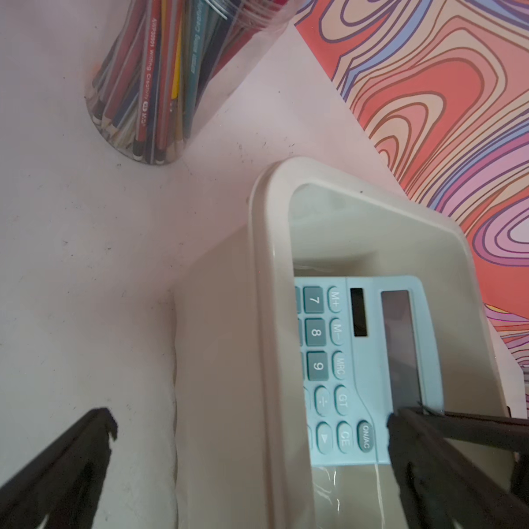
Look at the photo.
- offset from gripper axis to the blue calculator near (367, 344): Right by 3.3 inches and down by 2.2 inches.
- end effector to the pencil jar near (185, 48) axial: 5.2 inches.
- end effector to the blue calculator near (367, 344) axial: 3.9 inches.
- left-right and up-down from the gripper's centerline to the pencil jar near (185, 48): Left by 1.4 inches and up by 4.4 inches.
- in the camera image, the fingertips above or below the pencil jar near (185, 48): Below.
